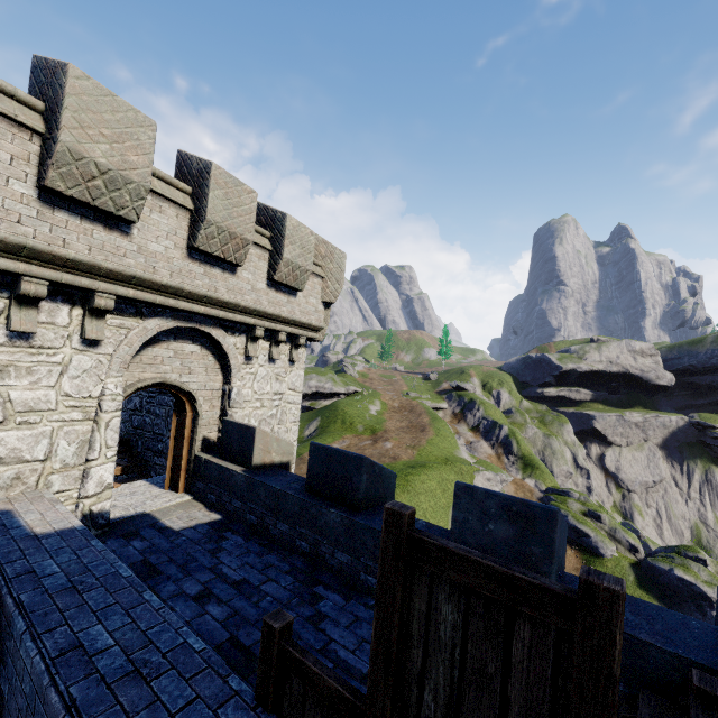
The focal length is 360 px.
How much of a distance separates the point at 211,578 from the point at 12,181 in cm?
659

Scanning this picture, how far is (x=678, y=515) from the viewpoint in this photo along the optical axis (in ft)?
186

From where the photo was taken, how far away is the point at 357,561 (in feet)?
19.2

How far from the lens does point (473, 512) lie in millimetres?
5090

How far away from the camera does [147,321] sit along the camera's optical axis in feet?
24.3

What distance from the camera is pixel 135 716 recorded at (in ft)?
8.07

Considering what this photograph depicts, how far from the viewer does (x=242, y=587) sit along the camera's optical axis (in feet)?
18.4

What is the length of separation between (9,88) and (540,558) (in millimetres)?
9569

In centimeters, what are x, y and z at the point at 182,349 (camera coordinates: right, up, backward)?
(-425, 23, -864)

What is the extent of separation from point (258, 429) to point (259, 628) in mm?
4026

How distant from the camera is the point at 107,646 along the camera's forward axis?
3.01 m

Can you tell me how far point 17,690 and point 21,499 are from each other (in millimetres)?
3497

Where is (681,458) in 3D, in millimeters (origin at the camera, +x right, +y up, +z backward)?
(54552, -16793, -60719)

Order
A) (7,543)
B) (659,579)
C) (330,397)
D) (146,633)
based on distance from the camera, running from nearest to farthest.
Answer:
1. (146,633)
2. (7,543)
3. (659,579)
4. (330,397)

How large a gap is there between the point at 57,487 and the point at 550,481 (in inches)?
1849

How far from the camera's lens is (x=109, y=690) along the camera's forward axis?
103 inches

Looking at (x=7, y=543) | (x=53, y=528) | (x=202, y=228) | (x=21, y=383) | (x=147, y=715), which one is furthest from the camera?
(x=202, y=228)

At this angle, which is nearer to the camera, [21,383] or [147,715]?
[147,715]

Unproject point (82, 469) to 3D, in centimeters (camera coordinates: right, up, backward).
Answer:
(-508, -203, -659)

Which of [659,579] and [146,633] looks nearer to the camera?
[146,633]

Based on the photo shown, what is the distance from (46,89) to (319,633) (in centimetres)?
878

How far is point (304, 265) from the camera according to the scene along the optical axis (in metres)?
10.5

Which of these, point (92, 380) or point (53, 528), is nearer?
point (53, 528)
